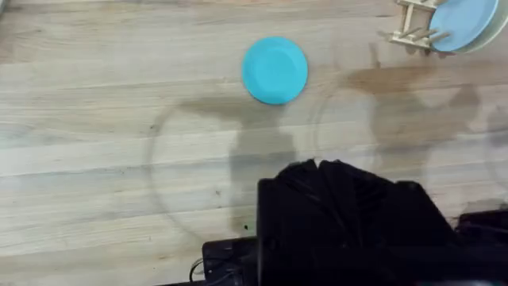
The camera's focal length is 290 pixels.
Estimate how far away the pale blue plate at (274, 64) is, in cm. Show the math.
True span ≈ 11.6 cm
Edge pixels: (275, 36), (275, 104)
Span in pixels = 104 - 36 = 68 px
Depth = focal length * true span / span in pixels = 290 * 11.6 / 68 = 49.5 cm
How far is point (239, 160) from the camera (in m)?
0.519
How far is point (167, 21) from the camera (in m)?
0.488
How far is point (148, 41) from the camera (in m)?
0.489
